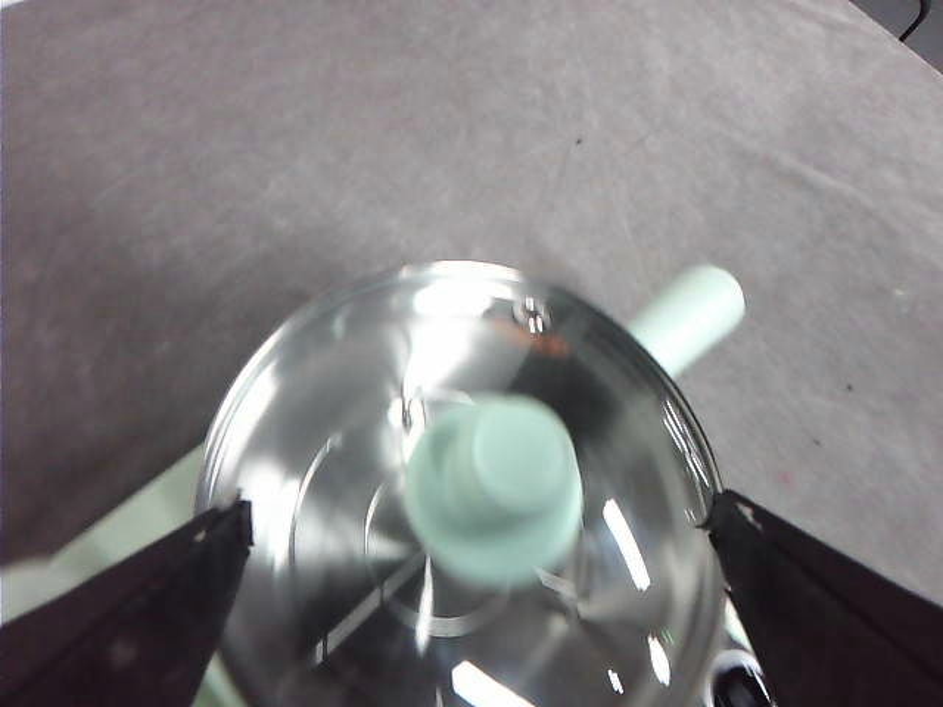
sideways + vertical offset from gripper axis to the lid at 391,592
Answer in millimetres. 30 millimetres to the left, then 74 millimetres down
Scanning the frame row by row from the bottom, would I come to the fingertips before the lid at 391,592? No
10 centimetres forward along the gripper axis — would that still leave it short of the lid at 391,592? No
